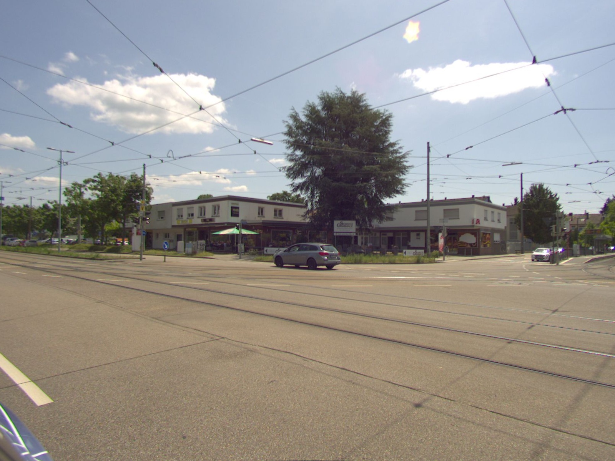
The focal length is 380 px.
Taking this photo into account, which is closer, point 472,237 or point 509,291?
point 509,291

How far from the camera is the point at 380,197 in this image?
148 ft

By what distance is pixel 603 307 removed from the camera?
8.31 m

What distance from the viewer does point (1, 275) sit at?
45.0 ft

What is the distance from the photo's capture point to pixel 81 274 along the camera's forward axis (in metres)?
15.0

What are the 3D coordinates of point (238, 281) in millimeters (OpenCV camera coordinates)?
(-2276, 1644, 12810)

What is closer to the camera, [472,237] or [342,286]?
[342,286]

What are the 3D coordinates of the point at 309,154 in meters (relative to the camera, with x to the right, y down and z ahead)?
(0.18, -8.06, 41.86)

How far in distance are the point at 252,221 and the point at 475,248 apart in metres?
29.0

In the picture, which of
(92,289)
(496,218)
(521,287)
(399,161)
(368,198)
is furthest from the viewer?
(496,218)

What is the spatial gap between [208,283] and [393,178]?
31.1 m

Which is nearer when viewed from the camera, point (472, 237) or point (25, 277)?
point (25, 277)

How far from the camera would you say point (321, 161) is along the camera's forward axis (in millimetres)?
39586

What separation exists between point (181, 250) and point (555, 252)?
1486 inches

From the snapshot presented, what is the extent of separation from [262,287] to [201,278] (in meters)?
3.40

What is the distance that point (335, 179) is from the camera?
126 ft

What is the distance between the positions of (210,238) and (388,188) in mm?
25935

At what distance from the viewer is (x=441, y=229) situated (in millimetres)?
45398

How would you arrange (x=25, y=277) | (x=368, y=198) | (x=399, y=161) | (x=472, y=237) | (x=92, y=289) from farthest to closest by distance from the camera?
(x=472, y=237) → (x=368, y=198) → (x=399, y=161) → (x=25, y=277) → (x=92, y=289)

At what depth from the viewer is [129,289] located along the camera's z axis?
10774 mm

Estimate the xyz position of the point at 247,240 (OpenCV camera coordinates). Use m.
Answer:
(-7.07, 1.15, 45.36)

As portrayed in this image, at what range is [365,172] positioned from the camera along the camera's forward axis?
41760 millimetres

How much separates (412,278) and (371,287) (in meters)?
3.56
